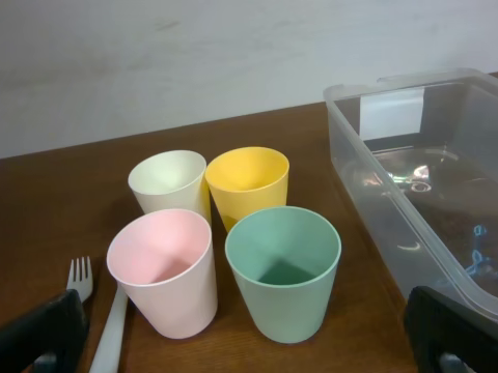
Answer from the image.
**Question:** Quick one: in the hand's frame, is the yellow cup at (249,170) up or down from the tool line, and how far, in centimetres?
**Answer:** Down by 6.4 cm

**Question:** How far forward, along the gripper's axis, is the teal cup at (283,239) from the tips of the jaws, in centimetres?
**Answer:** About 15.2 cm

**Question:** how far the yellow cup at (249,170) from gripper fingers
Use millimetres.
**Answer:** About 256 mm

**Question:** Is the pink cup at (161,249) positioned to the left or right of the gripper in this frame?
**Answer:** Left

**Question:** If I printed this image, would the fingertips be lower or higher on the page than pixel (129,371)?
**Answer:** Higher

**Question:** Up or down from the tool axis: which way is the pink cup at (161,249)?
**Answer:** Down

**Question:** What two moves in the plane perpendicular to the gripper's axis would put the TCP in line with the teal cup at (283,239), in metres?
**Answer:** Right by 0.028 m, down by 0.083 m

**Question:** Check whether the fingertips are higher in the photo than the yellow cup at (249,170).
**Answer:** No

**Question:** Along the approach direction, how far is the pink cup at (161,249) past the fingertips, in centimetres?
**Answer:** About 16.1 cm

